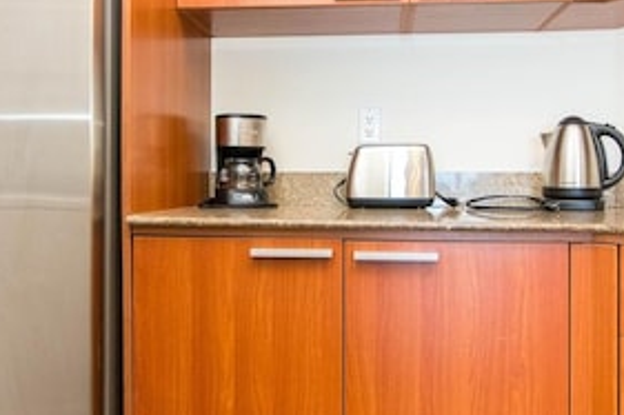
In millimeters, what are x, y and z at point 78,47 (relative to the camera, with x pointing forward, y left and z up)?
(1353, 480, 332)

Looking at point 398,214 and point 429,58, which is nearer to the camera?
point 398,214

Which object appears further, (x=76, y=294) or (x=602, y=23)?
(x=602, y=23)

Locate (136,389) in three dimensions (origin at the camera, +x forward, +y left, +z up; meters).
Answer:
(1.47, 0.38, -0.39)

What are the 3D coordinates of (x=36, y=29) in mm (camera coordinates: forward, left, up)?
(1361, 571, 371)

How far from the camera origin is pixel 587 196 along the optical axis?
1756 millimetres

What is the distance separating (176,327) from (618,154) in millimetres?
1343

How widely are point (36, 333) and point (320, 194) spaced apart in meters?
0.93

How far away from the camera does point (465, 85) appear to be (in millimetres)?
1982

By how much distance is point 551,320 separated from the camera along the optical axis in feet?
4.51

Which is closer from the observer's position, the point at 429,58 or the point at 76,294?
the point at 76,294

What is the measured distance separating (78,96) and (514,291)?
0.98 m

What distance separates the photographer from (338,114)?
2023mm

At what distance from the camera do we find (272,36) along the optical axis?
2.03m

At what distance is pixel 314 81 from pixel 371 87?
178 millimetres

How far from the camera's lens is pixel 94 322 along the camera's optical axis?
4.64 feet

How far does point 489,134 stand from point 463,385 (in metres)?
0.85

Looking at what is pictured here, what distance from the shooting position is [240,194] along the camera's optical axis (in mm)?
1775

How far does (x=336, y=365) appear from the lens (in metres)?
1.42

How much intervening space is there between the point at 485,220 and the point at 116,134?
0.83 meters

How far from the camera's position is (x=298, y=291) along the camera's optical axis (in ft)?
4.66
